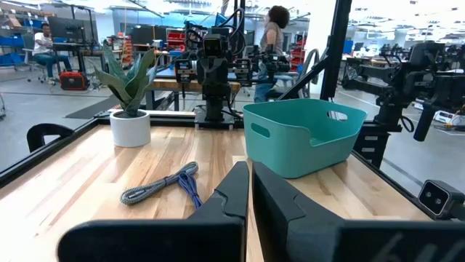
Distance, please: fingertips to the teal plastic tub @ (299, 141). Report lengths in inches.
=> 13.9 inches.
